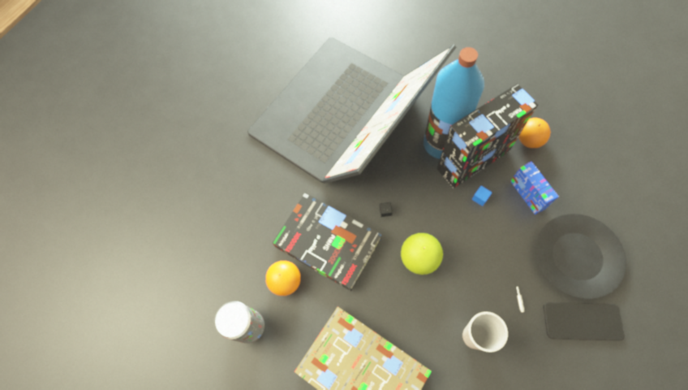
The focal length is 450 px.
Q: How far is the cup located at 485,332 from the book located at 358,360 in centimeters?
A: 25.7
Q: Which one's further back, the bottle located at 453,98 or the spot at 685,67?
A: spot at 685,67
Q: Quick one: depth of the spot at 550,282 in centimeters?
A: 92.1
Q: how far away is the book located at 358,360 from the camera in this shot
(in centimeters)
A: 85.3
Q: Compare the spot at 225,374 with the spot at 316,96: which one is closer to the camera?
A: spot at 225,374
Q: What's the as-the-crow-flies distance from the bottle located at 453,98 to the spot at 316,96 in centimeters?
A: 39.7
